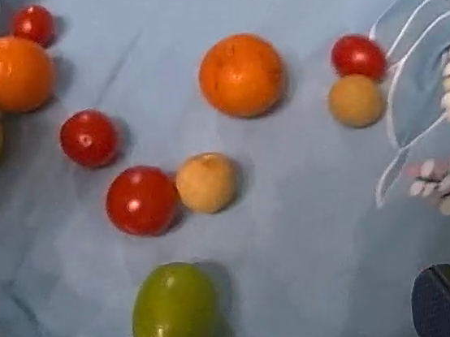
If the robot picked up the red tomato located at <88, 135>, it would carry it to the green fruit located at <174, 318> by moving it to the right in the frame.
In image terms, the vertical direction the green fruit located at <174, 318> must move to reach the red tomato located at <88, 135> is up.
